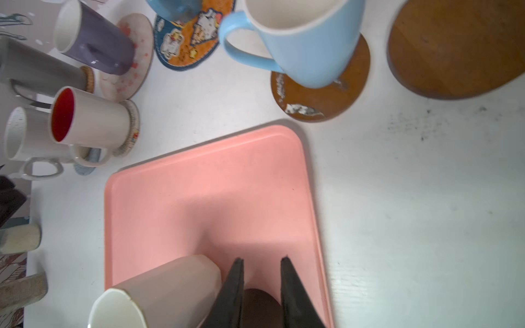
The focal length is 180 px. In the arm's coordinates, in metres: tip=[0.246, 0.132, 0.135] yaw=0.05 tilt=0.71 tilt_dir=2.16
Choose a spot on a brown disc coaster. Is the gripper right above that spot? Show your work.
Brown disc coaster: at (310, 105)
Where the gripper would land: (306, 224)
Offset right in the picture ≈ 0.009 m
Offset up in the picture ≈ 0.125 m
Picture right, in the arm's axes = (cos(yaw), sin(yaw)) = (cos(0.05), sin(0.05)) = (0.999, 0.050)
Picture up, in the arm's axes = (-sin(yaw), cos(yaw)) = (-0.050, 0.999)
Move = offset right · picture right + offset up · picture up = 0.009 · (0.999, 0.050) + 0.125 · (-0.050, 0.999) = (0.003, 0.125) m
New position = tip + move = (0.246, 0.132) + (0.003, 0.125) = (0.249, 0.257) m
Length of the move = √(0.003² + 0.125²) = 0.125 m
Lined up (within 0.02 m)? 0.125 ≥ 0.02, so no
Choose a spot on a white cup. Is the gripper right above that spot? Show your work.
White cup: at (90, 121)
Where the gripper would land: (306, 224)
Offset right in the picture ≈ -0.314 m
Offset up in the picture ≈ 0.130 m
Picture right, in the arm's axes = (cos(yaw), sin(yaw)) = (cos(0.05), sin(0.05)) = (0.999, 0.050)
Picture up, in the arm's axes = (-sin(yaw), cos(yaw)) = (-0.050, 0.999)
Move = offset right · picture right + offset up · picture up = -0.314 · (0.999, 0.050) + 0.130 · (-0.050, 0.999) = (-0.320, 0.114) m
New position = tip + move = (0.246, 0.132) + (-0.320, 0.114) = (-0.074, 0.246) m
Length of the move = √((-0.320)² + 0.114²) = 0.340 m
Lined up (within 0.02 m)? 0.340 ≥ 0.02, so no
